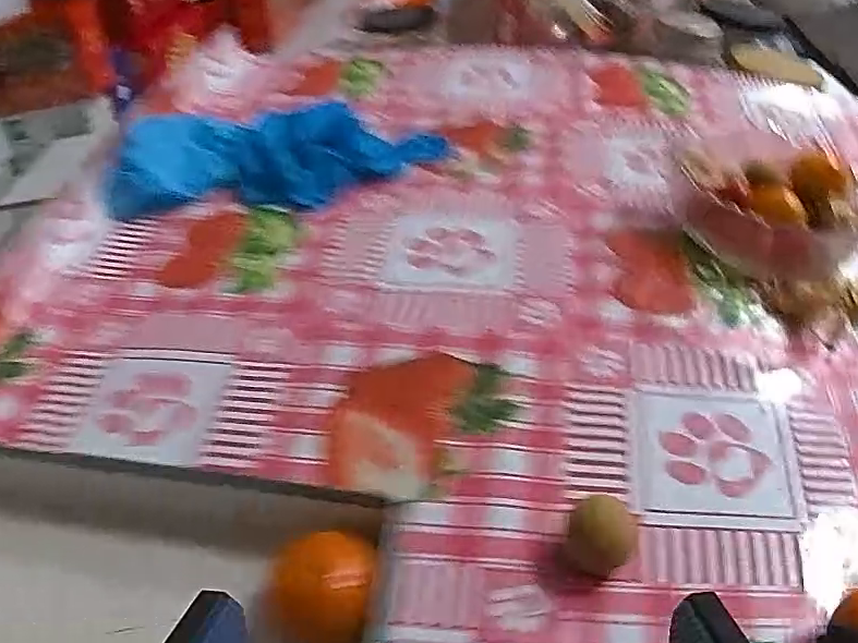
Test: the small yellow fruit at [599, 530] width greater than 1.6 in?
Answer:
no
How much distance lies between the small yellow fruit at [599, 530] and the large orange at [319, 583], point to point? In inches, please. Leave out the unit.
Answer:
3.8
